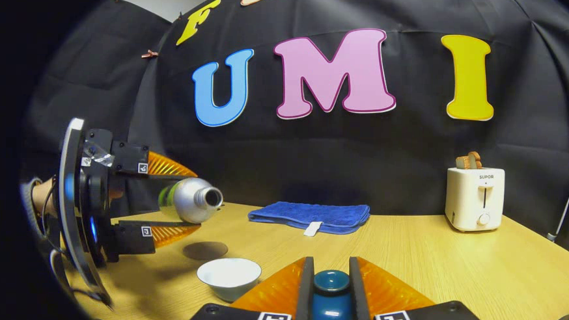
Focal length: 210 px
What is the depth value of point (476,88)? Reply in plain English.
It's about 35.2 cm away.
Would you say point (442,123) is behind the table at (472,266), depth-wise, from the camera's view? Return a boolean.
true
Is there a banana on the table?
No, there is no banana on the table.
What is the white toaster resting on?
The wooden table.
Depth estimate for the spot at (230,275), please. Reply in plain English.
22.5 cm from the camera.
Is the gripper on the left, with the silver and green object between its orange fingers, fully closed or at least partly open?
It is partly open, with its fingers apart around the object.
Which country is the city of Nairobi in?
Nairobi is in Kenya.
